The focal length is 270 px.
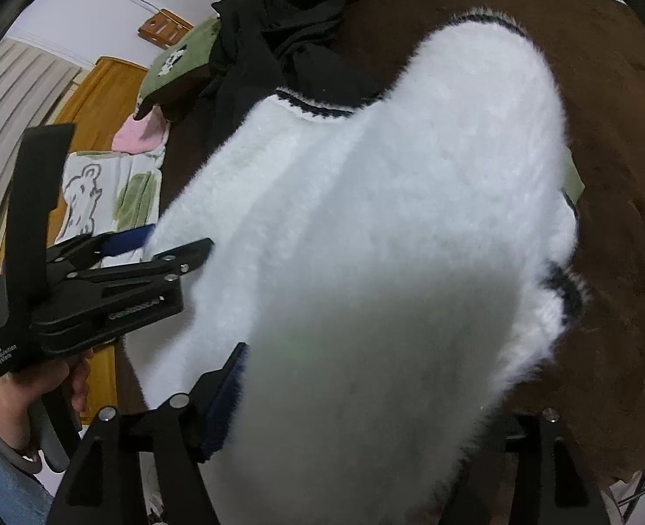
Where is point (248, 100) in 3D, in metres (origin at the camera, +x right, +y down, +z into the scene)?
(-0.111, -0.243, 0.336)

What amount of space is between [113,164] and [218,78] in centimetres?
45.7

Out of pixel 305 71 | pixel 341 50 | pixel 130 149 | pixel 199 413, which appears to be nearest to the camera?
pixel 199 413

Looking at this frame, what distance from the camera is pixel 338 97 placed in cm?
31.6

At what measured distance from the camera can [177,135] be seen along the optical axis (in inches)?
25.93

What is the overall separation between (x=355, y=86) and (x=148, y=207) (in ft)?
1.936

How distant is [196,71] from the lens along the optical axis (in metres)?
0.529

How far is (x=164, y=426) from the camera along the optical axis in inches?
2.35

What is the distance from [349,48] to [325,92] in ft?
0.555

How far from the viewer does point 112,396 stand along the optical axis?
0.505 meters

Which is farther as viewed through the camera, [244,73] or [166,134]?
[166,134]

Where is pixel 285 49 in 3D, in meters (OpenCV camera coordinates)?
(-0.065, -0.366, 0.350)

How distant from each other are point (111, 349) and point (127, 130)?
0.722 metres

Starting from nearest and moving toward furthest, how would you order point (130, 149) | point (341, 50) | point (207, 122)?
point (341, 50)
point (207, 122)
point (130, 149)

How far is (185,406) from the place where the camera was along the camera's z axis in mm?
71

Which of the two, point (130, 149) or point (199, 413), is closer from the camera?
point (199, 413)

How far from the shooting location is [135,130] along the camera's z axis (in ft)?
2.208

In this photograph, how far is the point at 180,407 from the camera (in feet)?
0.232

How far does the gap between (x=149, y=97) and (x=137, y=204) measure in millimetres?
317

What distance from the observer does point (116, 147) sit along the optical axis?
0.649 meters

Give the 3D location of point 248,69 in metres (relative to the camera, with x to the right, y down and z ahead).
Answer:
(-0.119, -0.311, 0.337)

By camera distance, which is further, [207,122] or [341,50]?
[207,122]

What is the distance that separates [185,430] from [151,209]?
2.295 ft
